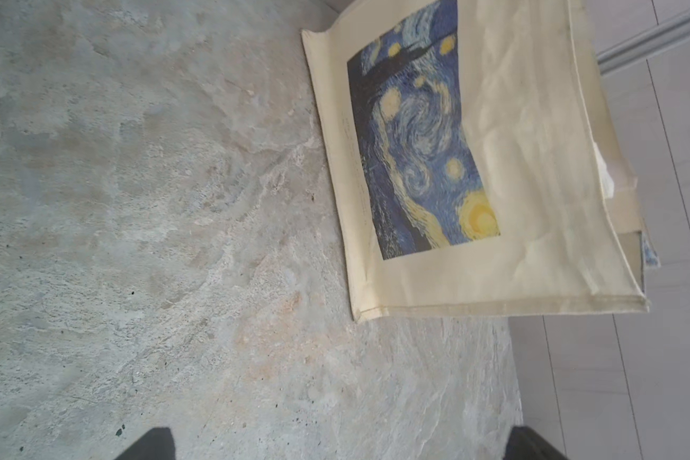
- L/R offset to the canvas bag at pixel (476,224): Right: 4.6 inches.
- the canvas bag at pixel (476,224) observed depth: 12.3 inches.
